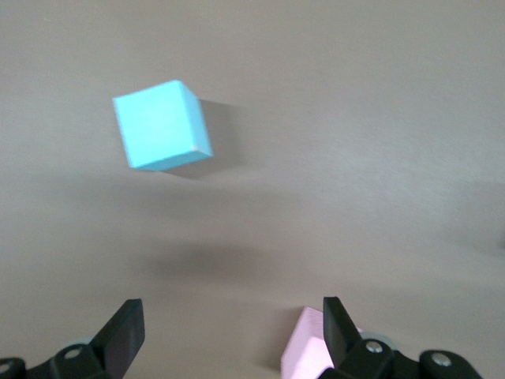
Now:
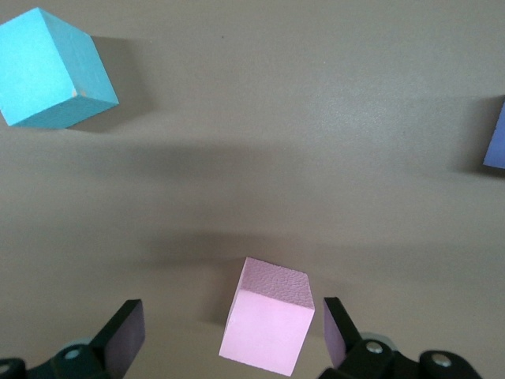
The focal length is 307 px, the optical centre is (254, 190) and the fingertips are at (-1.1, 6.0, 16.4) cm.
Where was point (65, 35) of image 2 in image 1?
[189, 100]
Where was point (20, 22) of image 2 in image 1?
[162, 89]
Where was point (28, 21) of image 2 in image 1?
[167, 89]
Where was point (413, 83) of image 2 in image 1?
[469, 168]
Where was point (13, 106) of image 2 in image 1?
[138, 153]
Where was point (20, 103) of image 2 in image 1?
[146, 151]
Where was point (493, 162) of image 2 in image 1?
out of view
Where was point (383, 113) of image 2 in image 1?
[441, 190]
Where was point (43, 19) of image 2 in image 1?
[180, 89]
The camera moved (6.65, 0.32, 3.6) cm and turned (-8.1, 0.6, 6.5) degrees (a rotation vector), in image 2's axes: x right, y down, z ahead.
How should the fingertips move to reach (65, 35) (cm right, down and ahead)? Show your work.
Same point in image 1: (189, 100)
Lens distortion: small
Without the rotation = (189, 100) rotated by (8.1, -0.6, -6.5) degrees = (169, 59)
Disparity in x = 169 - 65 = 104 px
Pixels from centre = 169 - 254 = -85 px
Depth = (focal length * move right - pixels from centre * move ahead) / disparity = (307 * 6.65 - (-85) * 3.6) / 104 = (2041.55 - (-306)) / 104 = 2347.55 / 104 = 22.6 cm
Right of the camera ~ -14.1 cm
Down from the camera ~ -11.6 cm
From the fingertips = (right, down, depth) - fingertips = (-14.1, -11.6, 22.6) - (-1.1, 6.0, 16.4) = (-13.0, -17.6, 6.2) cm
Would closing now pinch that exact spot? no
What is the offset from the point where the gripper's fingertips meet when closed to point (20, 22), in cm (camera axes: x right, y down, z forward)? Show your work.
Same point in image 1: (162, 89)
Lens distortion: small
Without the rotation = (162, 89) rotated by (8.1, -0.6, -6.5) degrees = (139, 50)
Disparity in x = 139 - 20 = 119 px
Pixels from centre = 139 - 254 = -115 px
Depth = (focal length * move right - pixels from centre * move ahead) / disparity = (307 * 6.65 - (-115) * 3.6) / 119 = (2041.55 - (-414)) / 119 = 2455.55 / 119 = 20.6 cm
Right of the camera ~ -15.8 cm
Down from the camera ~ -11.4 cm
From the fingertips = (right, down, depth) - fingertips = (-15.8, -11.4, 20.6) - (-1.1, 6.0, 16.4) = (-14.7, -17.4, 4.2) cm
Would closing now pinch that exact spot? no
